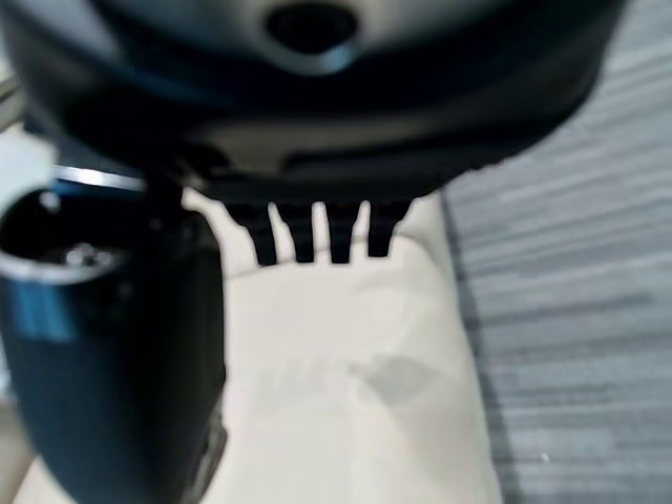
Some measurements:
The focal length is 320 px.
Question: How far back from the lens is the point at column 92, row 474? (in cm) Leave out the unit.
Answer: 7.5

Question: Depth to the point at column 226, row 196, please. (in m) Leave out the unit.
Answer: 0.075

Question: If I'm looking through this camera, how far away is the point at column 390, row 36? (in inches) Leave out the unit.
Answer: 1.7

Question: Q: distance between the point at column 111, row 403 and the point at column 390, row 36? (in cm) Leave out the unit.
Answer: 8.7

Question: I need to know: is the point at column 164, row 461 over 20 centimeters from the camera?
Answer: no

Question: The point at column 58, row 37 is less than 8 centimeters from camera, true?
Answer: yes

